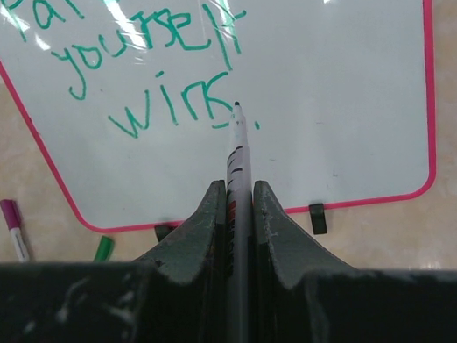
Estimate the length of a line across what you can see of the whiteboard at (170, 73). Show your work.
Real span ≈ 35.2 cm
Endpoints: (3, 78), (432, 66)
Span in pixels = √((432 - 3)² + (78 - 66)²) = 429 px
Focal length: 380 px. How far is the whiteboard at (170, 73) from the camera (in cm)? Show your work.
Distance = focal length × real span / span in pixels = 380 × 35.2 / 429 = 31.2 cm
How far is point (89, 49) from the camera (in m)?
0.305
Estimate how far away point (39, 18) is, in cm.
29.7
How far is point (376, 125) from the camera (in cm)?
30.4
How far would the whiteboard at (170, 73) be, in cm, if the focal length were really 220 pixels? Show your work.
Distance = focal length × real span / span in pixels = 220 × 35.2 / 429 = 18.1 cm
